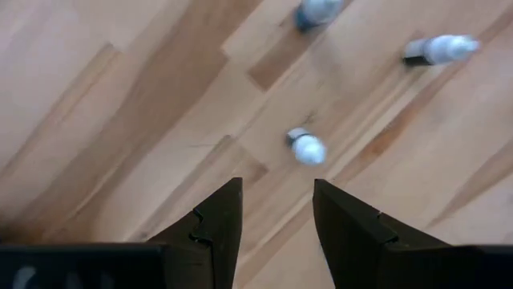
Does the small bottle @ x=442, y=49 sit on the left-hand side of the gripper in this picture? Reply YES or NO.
NO.

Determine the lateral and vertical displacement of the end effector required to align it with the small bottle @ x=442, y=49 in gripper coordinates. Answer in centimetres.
right 10.2; up 5.8

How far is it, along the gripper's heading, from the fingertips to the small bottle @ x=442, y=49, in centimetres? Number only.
7.1

